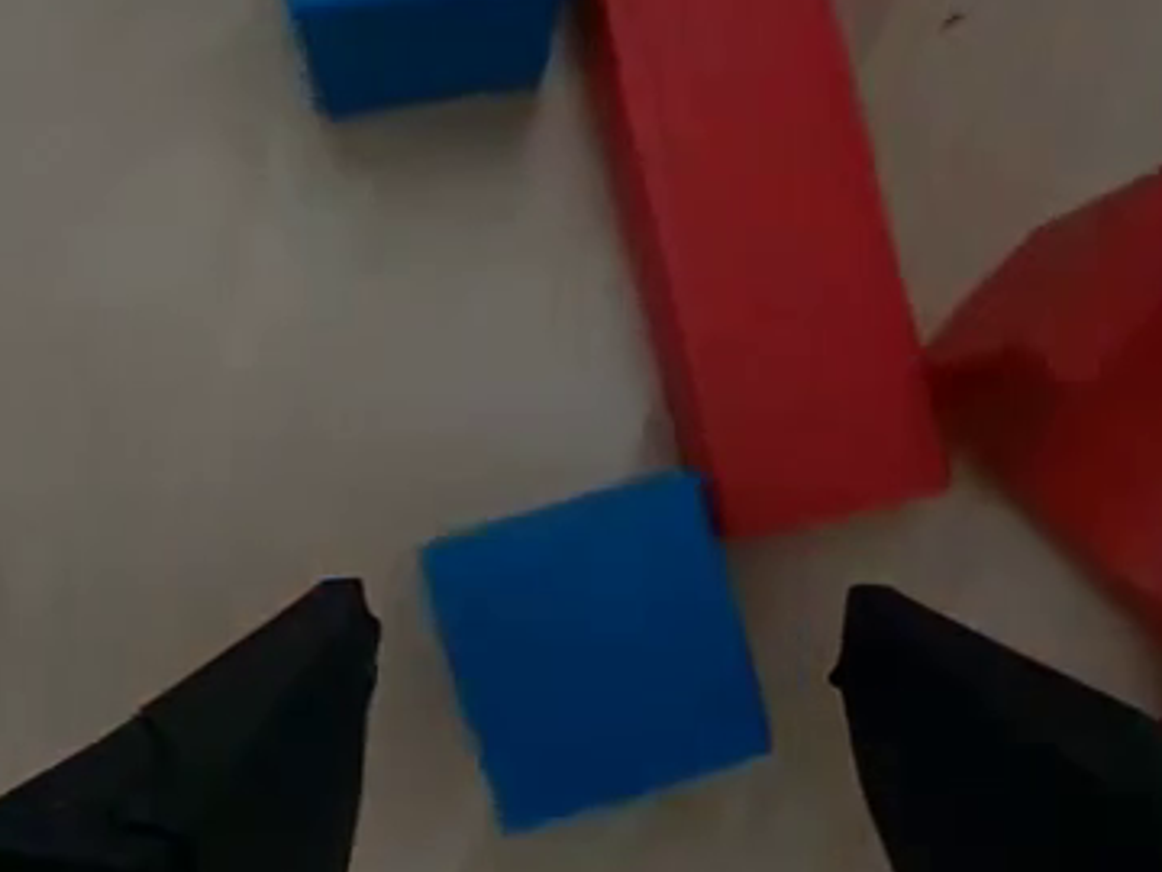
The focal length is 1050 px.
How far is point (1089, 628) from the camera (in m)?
0.142
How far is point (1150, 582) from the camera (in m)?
0.132
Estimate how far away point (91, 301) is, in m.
0.136
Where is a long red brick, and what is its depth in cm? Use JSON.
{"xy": [747, 188], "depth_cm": 12.6}
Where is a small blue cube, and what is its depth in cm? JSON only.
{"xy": [595, 650], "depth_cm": 11.2}
